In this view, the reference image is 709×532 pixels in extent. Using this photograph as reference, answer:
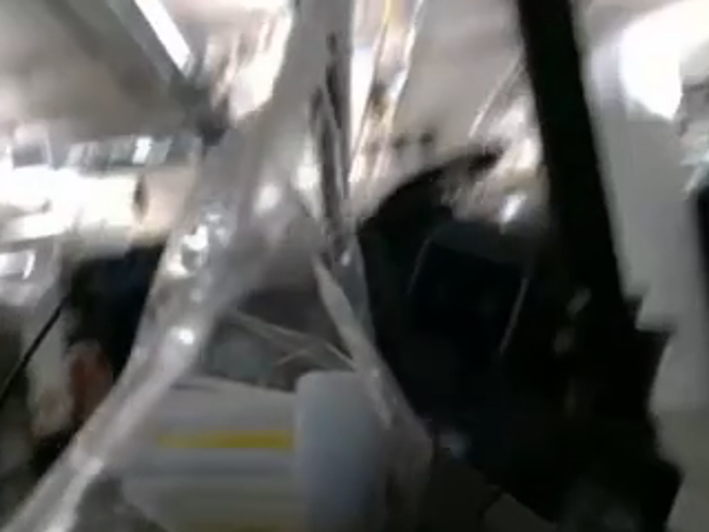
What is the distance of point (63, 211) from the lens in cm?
453.0

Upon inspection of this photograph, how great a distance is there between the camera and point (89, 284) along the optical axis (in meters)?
0.536

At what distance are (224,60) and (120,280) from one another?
399.2 cm

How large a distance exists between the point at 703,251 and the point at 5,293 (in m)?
4.406

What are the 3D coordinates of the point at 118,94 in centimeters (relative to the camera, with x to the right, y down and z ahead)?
(-144.7, -104.8, 433.8)

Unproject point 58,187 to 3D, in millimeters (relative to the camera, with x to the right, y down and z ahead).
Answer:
(-1924, -514, 4532)

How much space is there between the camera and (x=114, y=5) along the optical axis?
3.501 meters

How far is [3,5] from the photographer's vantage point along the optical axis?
3.380m

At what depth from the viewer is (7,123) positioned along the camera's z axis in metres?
4.304

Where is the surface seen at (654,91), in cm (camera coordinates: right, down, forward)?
(166.4, -96.4, 428.9)

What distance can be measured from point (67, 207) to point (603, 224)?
14.810 ft

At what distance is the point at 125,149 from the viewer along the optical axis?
470.0 centimetres

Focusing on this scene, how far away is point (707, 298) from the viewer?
4.697m

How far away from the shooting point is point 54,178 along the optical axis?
178.27 inches

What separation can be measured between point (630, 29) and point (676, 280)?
5.098ft

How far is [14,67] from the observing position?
12.633 ft

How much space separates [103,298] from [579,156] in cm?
36.5
